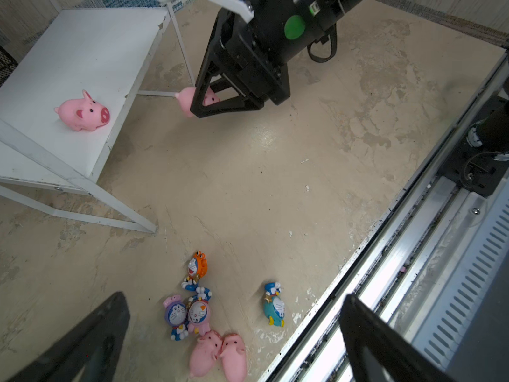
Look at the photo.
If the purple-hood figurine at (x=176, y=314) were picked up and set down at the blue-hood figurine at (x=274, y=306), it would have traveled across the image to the right.
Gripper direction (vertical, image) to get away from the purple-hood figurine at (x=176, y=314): up.
